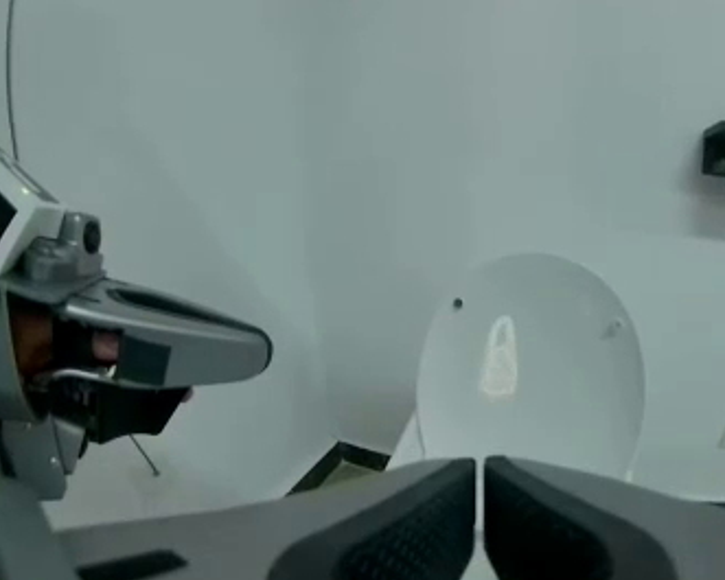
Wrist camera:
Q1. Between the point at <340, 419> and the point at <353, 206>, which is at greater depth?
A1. The point at <340, 419>.

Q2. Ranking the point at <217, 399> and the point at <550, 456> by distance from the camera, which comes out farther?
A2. The point at <217, 399>.

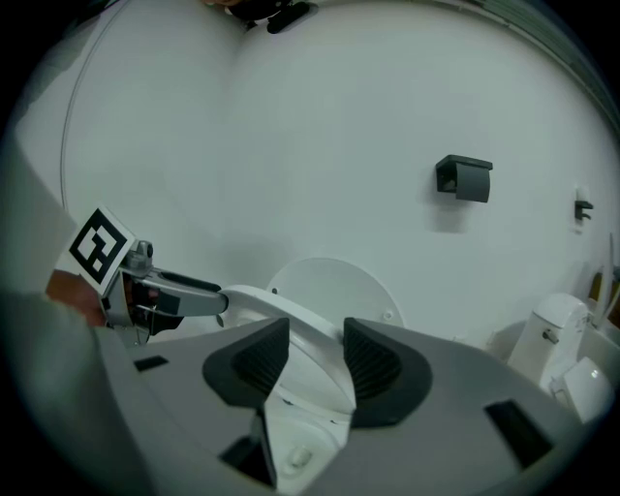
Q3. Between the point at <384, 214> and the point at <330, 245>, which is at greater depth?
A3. The point at <330, 245>.

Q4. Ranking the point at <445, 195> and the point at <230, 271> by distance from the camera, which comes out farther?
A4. The point at <230, 271>.

